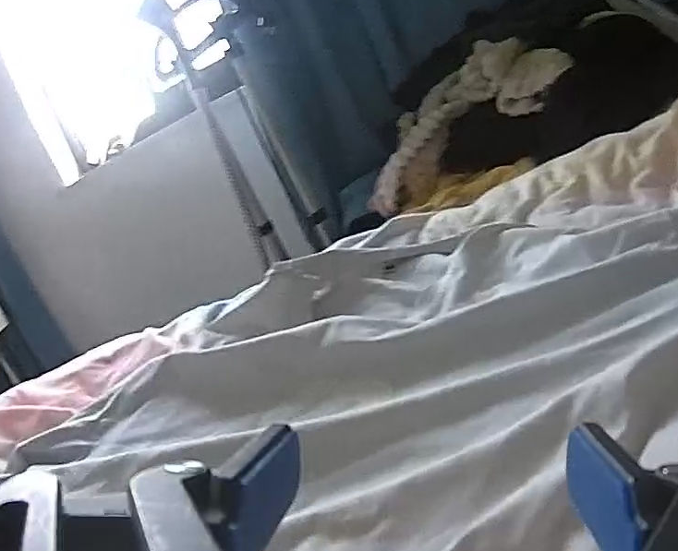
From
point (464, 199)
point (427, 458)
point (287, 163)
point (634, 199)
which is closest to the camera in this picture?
point (427, 458)

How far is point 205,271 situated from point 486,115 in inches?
38.33

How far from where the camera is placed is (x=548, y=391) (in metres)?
0.357

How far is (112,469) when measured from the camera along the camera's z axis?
1.616 ft

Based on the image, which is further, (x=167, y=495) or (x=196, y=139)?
(x=196, y=139)

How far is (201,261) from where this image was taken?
1.955 metres

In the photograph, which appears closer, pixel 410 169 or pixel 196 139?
pixel 410 169

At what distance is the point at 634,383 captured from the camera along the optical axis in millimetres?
296

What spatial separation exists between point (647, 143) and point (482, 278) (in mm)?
222

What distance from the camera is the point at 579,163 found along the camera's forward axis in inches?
24.84

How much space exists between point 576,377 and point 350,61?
4.728ft

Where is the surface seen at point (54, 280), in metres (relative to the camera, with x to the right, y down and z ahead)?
(-0.898, 0.014, 2.037)

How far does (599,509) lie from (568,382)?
10.17 inches

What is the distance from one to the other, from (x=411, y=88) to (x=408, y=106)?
0.047 meters

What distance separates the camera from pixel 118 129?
1.967 meters

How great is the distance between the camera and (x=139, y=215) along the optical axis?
1.941 m

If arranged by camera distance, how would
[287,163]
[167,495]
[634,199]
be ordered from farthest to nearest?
[287,163] > [634,199] > [167,495]

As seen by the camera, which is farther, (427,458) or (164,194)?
(164,194)

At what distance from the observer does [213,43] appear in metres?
1.404

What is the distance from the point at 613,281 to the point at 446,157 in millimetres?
1050

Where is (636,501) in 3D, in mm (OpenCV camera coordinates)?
(43, 34, 91)

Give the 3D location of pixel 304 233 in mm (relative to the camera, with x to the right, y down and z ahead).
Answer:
(-82, -99, 1613)

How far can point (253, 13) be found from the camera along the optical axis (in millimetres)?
1334
